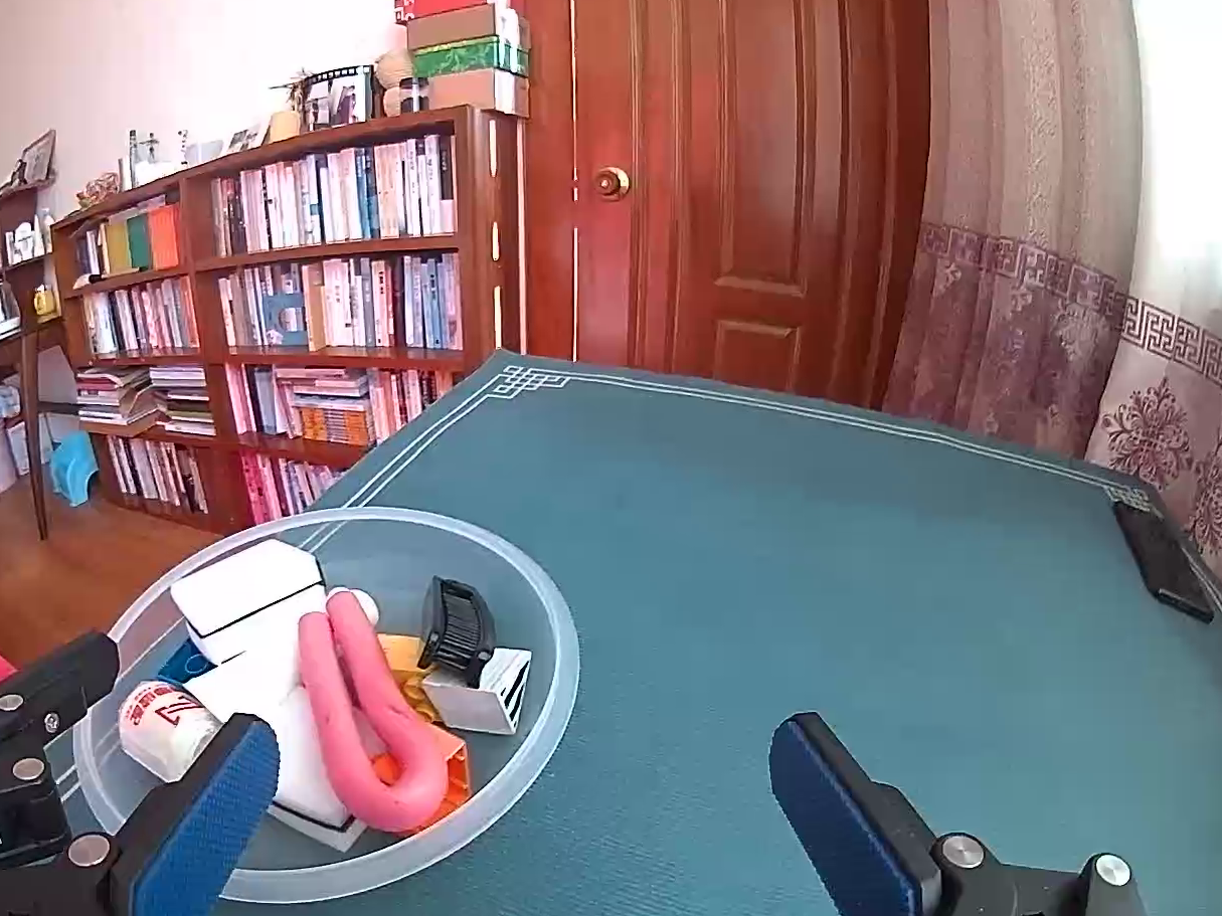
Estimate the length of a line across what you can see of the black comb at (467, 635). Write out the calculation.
Real size ≈ 2.9 cm
Edge pixels: (424, 621), (494, 644)
Size in pixels = √((494 − 424)² + (644 − 621)²) = 74 px
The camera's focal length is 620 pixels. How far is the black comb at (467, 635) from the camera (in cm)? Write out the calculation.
Depth = focal length × real size / size in pixels = 620 × 2.9 / 74 = 24.3 cm
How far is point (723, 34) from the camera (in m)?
0.828
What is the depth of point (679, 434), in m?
0.485
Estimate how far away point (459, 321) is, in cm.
122.3
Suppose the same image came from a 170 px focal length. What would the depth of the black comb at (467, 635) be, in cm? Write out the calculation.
Depth = focal length × real size / size in pixels = 170 × 2.9 / 74 = 6.7 cm
